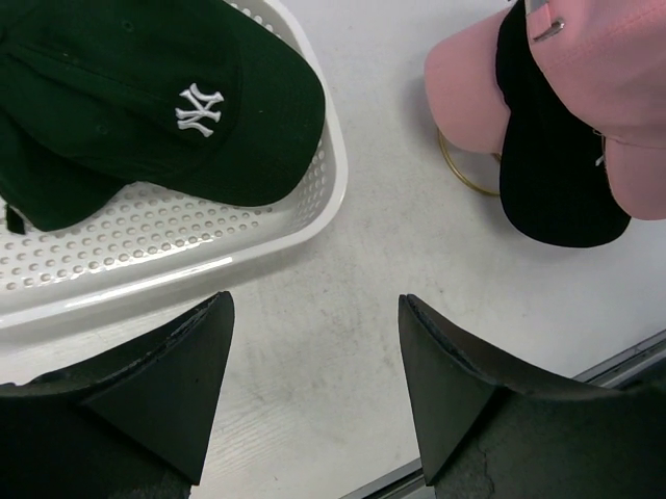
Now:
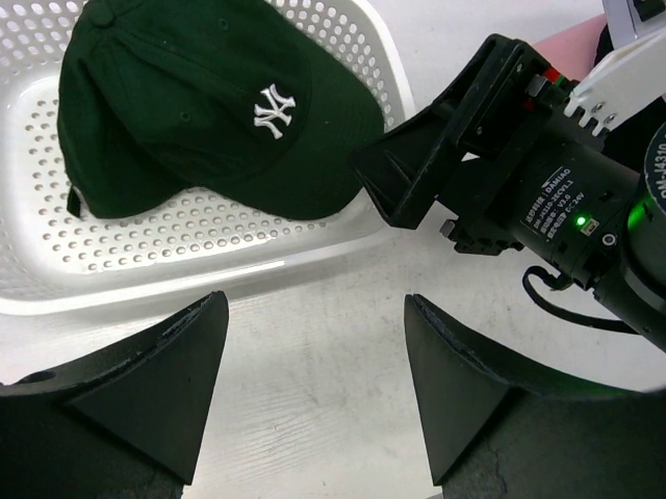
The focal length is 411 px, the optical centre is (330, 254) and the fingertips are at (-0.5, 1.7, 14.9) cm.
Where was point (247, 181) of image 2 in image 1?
[189, 176]
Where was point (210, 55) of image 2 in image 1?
[117, 63]
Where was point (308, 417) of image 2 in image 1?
[255, 415]
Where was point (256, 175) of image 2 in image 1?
[197, 169]
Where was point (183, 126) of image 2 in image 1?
[102, 139]
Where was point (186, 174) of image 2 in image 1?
[124, 175]
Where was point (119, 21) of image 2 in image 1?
[11, 34]
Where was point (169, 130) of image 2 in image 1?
[88, 144]
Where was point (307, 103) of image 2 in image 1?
[238, 93]
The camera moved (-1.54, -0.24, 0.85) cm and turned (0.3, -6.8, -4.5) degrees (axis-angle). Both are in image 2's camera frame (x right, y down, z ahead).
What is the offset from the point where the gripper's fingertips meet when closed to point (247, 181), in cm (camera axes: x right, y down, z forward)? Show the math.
Match in image 1: (189, 176)
Lens distortion: small
With the camera's turn undone = (189, 176) rotated by (-0.3, 6.8, 4.5) degrees = (248, 172)
Shift in y = 172 - 181 = -9 px, too small to triangulate
Depth ≈ 33.6 cm
Right of the camera = (x - centre x) * depth / focal length = (247 - 330) * 33.6 / 411 = -6.8 cm
Down from the camera = (y - centre y) * depth / focal length = (181 - 254) * 33.6 / 411 = -6.0 cm
From the fingertips = (right, down, depth) - fingertips = (-6.8, -6.0, 33.6) - (-0.5, 1.7, 14.9) = (-6.3, -7.7, 18.7) cm
Is that point where the fingertips would close? no
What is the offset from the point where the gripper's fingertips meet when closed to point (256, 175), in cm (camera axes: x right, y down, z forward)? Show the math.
Match in image 1: (197, 169)
Lens distortion: small
With the camera's turn undone = (197, 169) rotated by (-0.3, 6.8, 4.5) degrees = (256, 166)
Shift in y = 166 - 175 = -9 px, too small to triangulate
Depth ≈ 33.6 cm
Right of the camera = (x - centre x) * depth / focal length = (256 - 330) * 33.6 / 411 = -6.0 cm
Down from the camera = (y - centre y) * depth / focal length = (175 - 254) * 33.6 / 411 = -6.5 cm
From the fingertips = (right, down, depth) - fingertips = (-6.0, -6.5, 33.6) - (-0.5, 1.7, 14.9) = (-5.5, -8.2, 18.7) cm
Is that point where the fingertips would close? no
